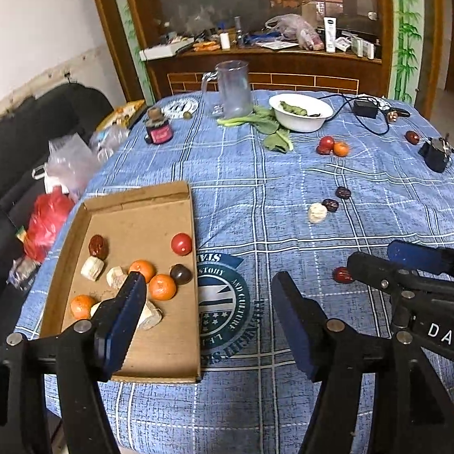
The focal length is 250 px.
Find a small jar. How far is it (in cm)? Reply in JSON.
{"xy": [159, 130], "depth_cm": 56.7}
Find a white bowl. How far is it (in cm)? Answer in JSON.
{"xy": [317, 109], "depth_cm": 53.6}
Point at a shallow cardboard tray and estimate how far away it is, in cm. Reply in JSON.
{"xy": [139, 221], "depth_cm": 41.4}
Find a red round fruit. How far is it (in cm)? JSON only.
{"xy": [182, 243], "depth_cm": 33.9}
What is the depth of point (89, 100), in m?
1.213
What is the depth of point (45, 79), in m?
1.093
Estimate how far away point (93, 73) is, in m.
1.385
